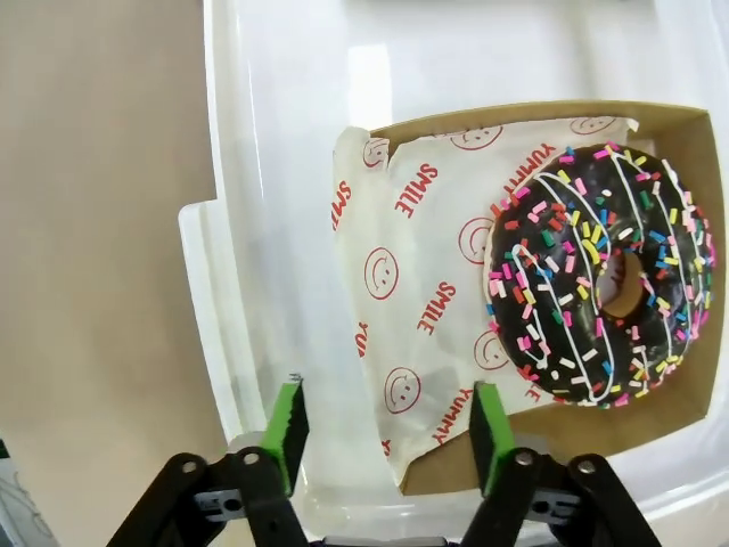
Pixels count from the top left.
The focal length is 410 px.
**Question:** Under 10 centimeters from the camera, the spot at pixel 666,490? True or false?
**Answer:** false

